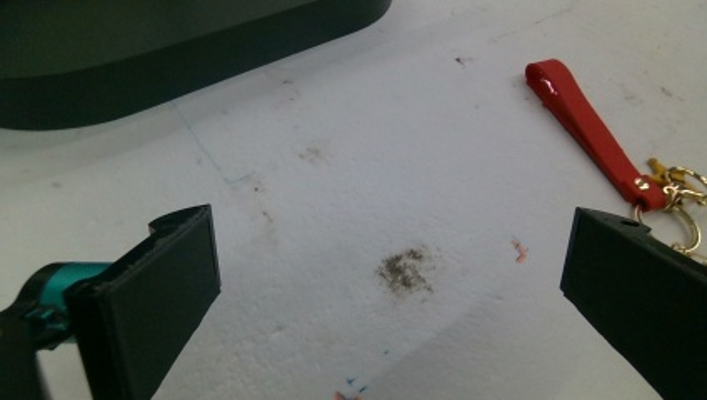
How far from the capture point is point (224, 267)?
0.146 meters

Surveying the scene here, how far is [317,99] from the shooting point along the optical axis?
20.5cm

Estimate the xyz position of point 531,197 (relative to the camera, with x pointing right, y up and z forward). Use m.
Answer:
(0.091, 0.001, 0.185)

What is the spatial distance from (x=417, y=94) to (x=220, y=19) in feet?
0.447

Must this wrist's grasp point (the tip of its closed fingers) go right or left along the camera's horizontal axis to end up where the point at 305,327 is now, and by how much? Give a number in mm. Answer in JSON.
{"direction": "left", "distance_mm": 28}

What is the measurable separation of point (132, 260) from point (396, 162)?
141 mm

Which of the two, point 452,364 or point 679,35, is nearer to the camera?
point 452,364

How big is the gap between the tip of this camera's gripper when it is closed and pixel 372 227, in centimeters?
5.1

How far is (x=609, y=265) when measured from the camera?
81mm

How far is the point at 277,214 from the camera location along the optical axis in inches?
6.42

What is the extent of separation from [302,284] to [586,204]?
150 mm

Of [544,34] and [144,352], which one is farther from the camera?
[544,34]

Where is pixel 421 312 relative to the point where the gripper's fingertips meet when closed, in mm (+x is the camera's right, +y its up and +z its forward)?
(18, -38, 33)

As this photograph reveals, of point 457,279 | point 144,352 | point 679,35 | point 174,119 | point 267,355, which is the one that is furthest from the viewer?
point 679,35

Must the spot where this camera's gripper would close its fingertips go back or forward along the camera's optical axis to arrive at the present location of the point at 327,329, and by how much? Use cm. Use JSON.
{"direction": "forward", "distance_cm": 2.5}

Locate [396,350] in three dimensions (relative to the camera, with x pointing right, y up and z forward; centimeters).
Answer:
(1.6, -5.7, 13.7)

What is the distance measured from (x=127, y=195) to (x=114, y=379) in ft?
0.408

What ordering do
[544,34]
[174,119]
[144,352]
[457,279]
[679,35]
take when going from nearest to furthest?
[144,352]
[457,279]
[174,119]
[544,34]
[679,35]

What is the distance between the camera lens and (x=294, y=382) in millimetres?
127

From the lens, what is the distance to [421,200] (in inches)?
6.92

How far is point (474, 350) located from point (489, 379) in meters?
0.011

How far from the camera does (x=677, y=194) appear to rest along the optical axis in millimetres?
193

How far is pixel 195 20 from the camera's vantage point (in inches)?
9.04

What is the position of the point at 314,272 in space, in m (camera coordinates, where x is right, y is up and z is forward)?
(-0.016, -0.030, 0.150)

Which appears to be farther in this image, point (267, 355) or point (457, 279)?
point (457, 279)

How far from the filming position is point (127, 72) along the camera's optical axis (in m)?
0.168

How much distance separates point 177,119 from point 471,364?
0.583 feet
